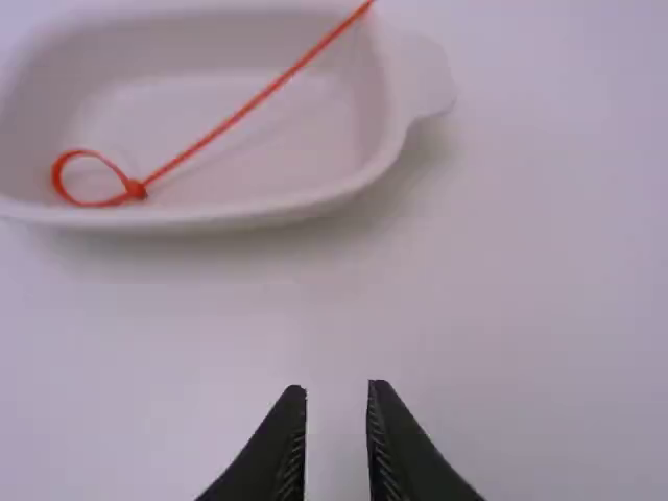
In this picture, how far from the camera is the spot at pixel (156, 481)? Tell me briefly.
Approximately 14.8 centimetres.

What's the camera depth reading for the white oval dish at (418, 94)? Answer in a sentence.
The white oval dish at (418, 94) sits about 18.0 centimetres away.

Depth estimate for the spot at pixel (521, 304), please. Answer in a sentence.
I'd estimate 17.8 centimetres.

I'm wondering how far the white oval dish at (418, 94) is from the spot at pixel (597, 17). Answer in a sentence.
I'd say 19.2 centimetres.

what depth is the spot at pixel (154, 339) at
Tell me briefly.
Estimated at 17.4 centimetres.

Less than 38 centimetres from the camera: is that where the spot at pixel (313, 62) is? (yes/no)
Yes.

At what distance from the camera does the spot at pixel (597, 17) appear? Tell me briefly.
About 27.4 centimetres from the camera.

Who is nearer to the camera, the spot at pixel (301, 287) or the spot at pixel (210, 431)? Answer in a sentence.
The spot at pixel (210, 431) is in front.

